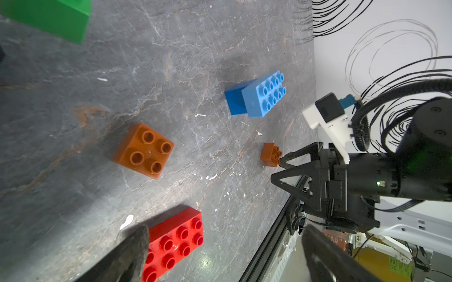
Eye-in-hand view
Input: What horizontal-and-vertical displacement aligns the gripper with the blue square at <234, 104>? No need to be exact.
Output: Translate 1 centimeter right and 4 centimeters up.
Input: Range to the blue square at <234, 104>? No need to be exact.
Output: Depth: 21 centimeters.
